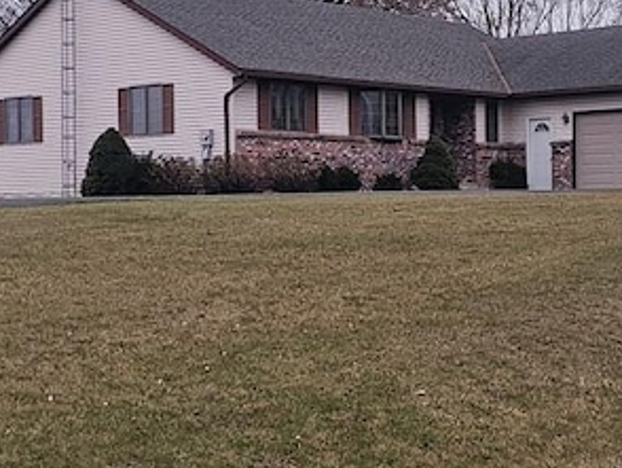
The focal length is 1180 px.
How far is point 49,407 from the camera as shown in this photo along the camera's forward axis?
6698 millimetres

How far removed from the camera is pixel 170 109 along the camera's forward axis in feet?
85.5

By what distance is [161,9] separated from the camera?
87.7 ft

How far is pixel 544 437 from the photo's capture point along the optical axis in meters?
6.47

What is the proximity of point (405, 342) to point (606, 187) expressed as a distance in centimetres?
2167

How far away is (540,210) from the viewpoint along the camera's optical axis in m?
13.9

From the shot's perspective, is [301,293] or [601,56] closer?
[301,293]

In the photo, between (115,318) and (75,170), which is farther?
(75,170)

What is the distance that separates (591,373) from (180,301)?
124 inches

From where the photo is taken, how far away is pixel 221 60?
981 inches

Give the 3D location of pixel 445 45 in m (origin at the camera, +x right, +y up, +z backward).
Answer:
(3.67, 5.15, -31.91)

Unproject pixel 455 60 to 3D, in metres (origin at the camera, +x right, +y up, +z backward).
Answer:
(3.86, 4.63, -31.13)

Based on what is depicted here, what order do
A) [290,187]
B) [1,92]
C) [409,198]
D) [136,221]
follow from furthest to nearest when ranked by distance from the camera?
[1,92]
[290,187]
[409,198]
[136,221]

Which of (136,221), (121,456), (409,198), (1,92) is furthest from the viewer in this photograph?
(1,92)

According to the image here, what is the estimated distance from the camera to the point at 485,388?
7149 millimetres

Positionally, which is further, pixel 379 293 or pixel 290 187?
pixel 290 187

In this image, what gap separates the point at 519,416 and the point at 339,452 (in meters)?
1.21

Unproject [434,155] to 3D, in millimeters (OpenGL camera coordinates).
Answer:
(2859, 1811, -27047)

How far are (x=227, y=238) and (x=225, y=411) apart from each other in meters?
4.97

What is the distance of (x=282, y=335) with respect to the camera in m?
8.11

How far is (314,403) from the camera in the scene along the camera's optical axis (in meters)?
6.83

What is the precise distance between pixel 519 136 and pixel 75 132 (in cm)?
1130

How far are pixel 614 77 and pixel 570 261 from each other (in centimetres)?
1977
